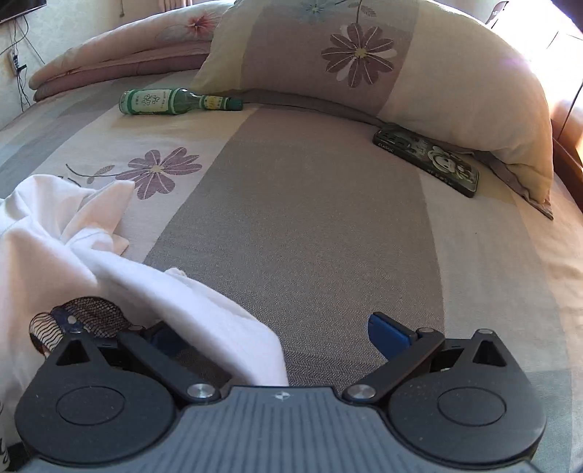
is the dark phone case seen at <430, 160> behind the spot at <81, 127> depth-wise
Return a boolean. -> False
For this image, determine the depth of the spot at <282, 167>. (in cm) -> It's about 29.4 cm away.
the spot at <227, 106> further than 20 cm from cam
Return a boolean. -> True
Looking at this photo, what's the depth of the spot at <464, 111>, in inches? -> 11.5 in from the camera.
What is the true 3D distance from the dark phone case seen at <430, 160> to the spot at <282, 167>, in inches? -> approx 8.0 in
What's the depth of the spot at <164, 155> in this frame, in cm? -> Its depth is about 31.9 cm.
